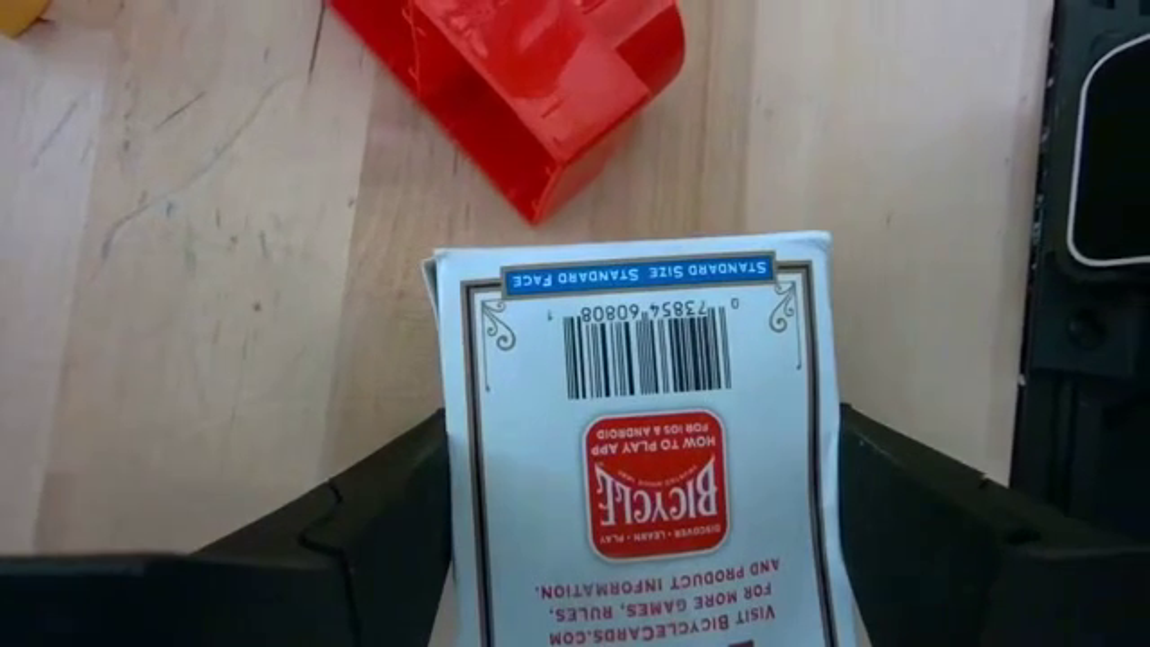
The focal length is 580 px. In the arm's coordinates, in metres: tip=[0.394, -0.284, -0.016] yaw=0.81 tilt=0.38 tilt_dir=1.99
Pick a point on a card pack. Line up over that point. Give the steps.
Card pack: pixel (647, 450)
Where the gripper would land: (633, 430)
Gap right in the image: about -0.004 m
Gap up in the image: about 0.002 m
Image right, in the arm's axes = (cos(yaw), sin(yaw)) = (cos(0.81), sin(0.81)) = (0.689, 0.724)
Image up, in the arm's axes = (-sin(yaw), cos(yaw)) = (-0.724, 0.689)
Move = gap right * image right + gap up * image up = -0.004 * (0.689, 0.724) + 0.002 * (-0.724, 0.689) = (-0.004, -0.002) m
Target = tip + move = (0.394, -0.284) + (-0.004, -0.002) = (0.390, -0.286) m
Distance to move = sqrt((-0.004)^2 + (-0.002)^2) = 0.004 m
Already lined up (within 0.02 m)? 0.004 < 0.02, so yes
